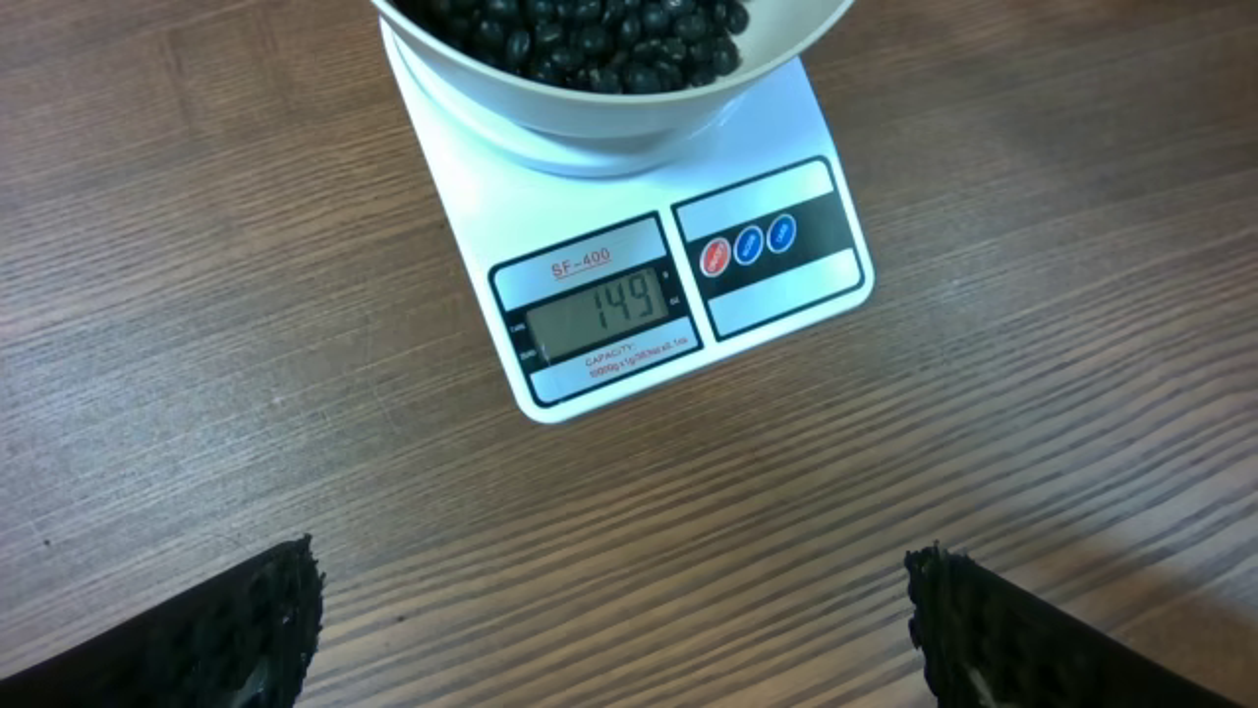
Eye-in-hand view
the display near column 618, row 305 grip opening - 1.9 centimetres
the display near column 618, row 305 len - 5.0 centimetres
